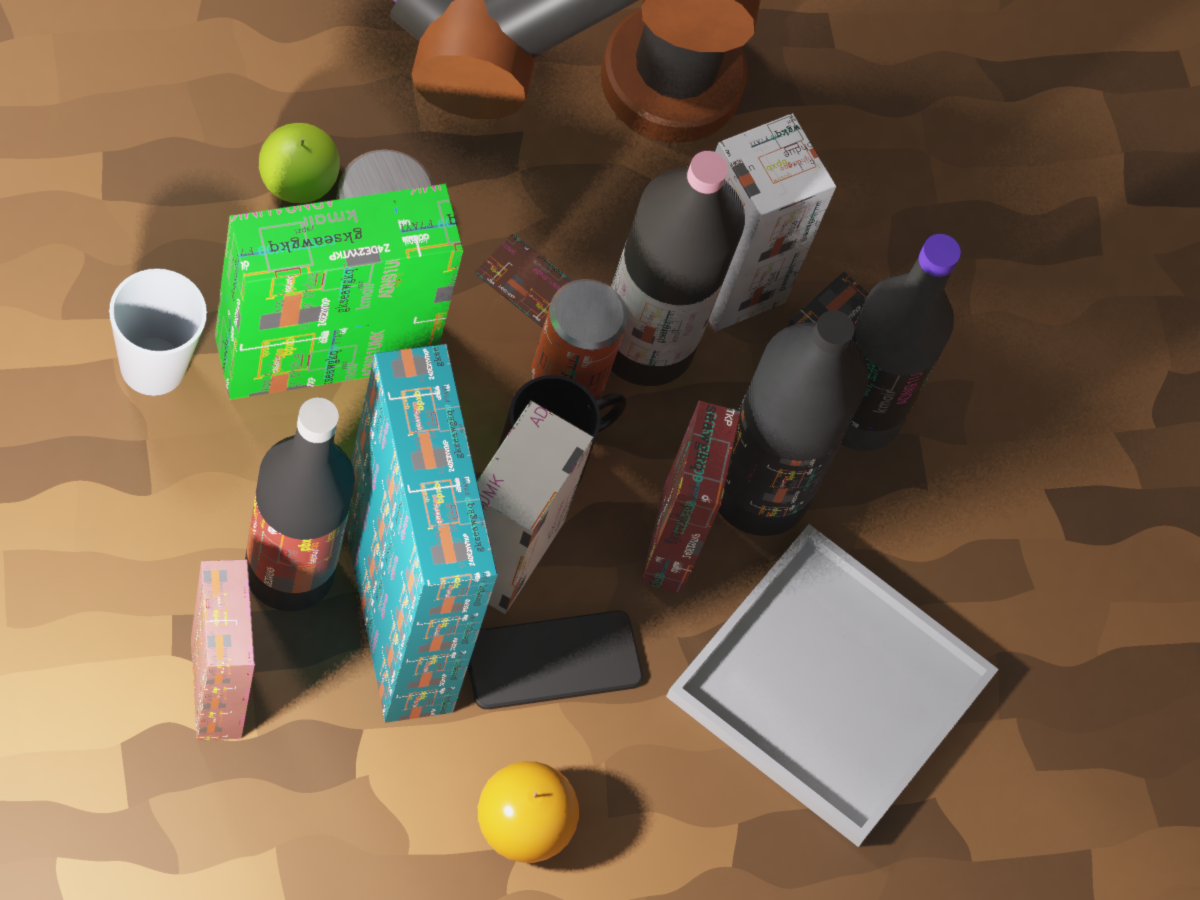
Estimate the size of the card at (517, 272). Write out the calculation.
True size: about 6.6 cm
Endpoints: (494, 253), (551, 299)
Size in pixels = sqrt((551 - 494)^2 + (299 - 253)^2) = 73 px
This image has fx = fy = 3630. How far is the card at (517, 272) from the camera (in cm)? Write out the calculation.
Depth = focal length * true size / size in pixels = 3630 * 6.6 / 73 = 328.2 cm
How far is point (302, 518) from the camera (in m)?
2.845
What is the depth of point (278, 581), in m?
2.962
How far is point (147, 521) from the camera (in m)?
3.029
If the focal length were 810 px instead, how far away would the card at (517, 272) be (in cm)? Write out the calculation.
Depth = focal length * true size / size in pixels = 810 * 6.6 / 73 = 73.2 cm
